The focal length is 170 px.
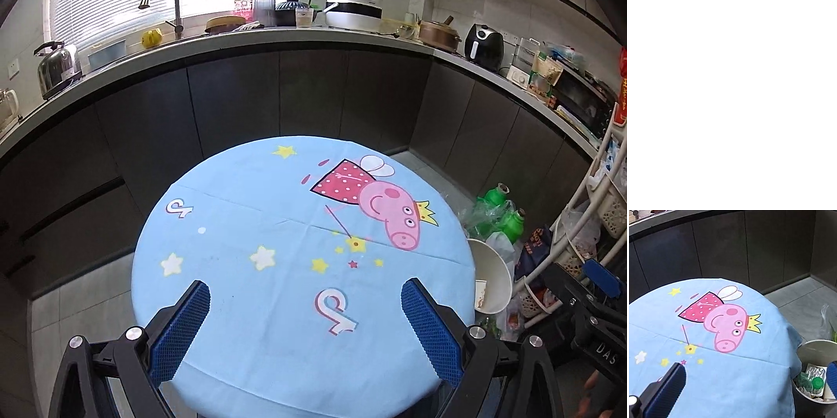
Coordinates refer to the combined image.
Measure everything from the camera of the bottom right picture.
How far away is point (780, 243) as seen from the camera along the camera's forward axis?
121.7cm

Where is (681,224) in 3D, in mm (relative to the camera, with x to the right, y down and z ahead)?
(-296, -487, 843)

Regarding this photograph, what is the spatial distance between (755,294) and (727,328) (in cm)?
14.4

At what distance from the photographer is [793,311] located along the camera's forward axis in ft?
4.139

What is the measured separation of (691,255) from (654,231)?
0.273 meters

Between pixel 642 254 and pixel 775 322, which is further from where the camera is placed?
pixel 642 254

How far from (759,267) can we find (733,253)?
0.261m

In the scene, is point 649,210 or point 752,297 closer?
point 752,297

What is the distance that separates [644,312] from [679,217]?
60.0cm

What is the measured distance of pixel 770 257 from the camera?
1.247 m

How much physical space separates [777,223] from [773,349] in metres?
1.072

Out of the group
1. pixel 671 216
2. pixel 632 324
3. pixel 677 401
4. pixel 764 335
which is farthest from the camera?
pixel 671 216

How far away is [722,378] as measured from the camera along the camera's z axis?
1.018 ft

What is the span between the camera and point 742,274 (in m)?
1.223

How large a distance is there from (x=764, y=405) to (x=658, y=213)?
3.410 ft

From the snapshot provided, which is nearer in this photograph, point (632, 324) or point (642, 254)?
point (632, 324)

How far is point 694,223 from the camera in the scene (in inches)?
34.37

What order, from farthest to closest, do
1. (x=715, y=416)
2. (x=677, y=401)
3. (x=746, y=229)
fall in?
1. (x=746, y=229)
2. (x=677, y=401)
3. (x=715, y=416)

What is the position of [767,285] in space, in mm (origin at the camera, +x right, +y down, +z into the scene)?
(282, -232, 1407)

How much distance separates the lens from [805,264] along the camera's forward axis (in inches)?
57.95

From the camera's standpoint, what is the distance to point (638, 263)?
2.776ft

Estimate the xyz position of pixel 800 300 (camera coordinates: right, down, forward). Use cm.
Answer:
(54.7, -11.0, 134.7)

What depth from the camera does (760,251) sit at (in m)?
1.180
